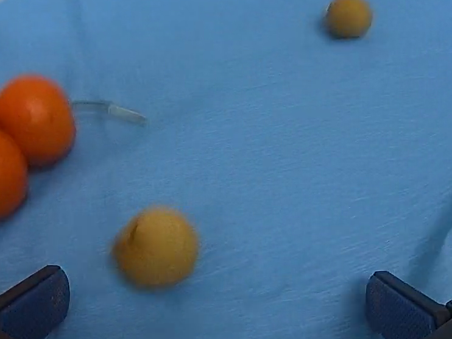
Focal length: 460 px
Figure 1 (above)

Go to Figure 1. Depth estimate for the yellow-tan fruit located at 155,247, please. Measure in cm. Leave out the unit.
13.5
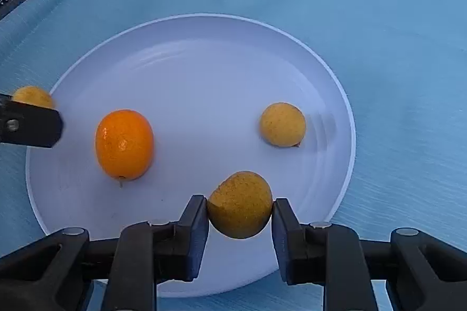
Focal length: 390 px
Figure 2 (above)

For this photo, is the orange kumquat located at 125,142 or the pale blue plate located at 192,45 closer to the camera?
orange kumquat
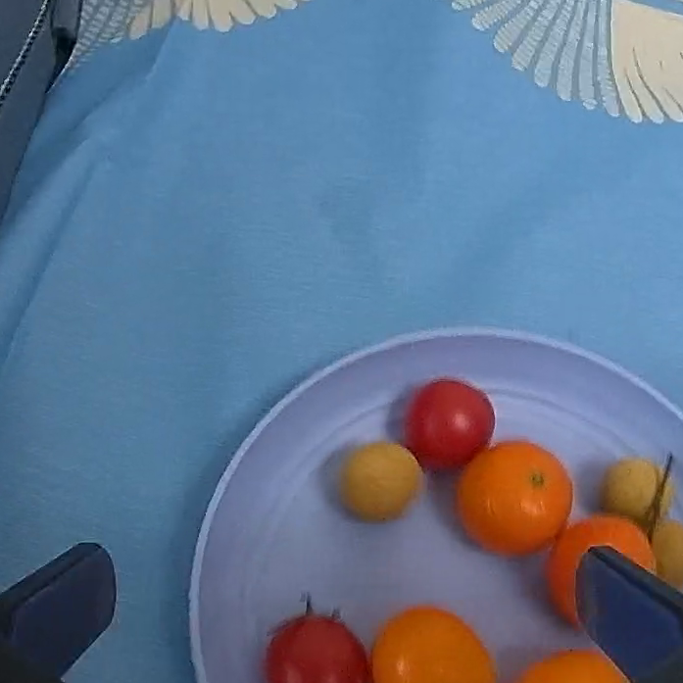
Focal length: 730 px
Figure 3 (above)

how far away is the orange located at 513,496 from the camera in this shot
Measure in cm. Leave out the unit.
22.3
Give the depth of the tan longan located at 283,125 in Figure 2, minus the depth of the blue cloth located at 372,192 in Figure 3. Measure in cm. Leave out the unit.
-9.7
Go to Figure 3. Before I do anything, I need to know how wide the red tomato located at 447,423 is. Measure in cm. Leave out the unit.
3.1
